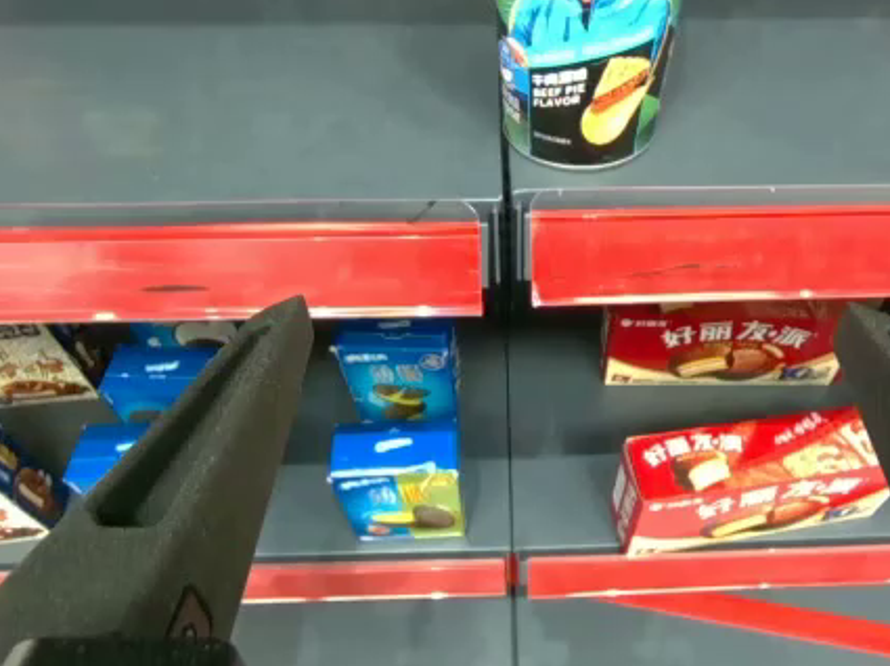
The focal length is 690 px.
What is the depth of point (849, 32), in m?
0.34
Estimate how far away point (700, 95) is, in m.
0.31
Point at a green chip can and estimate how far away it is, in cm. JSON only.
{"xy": [587, 61], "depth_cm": 24.3}
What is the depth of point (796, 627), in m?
0.61
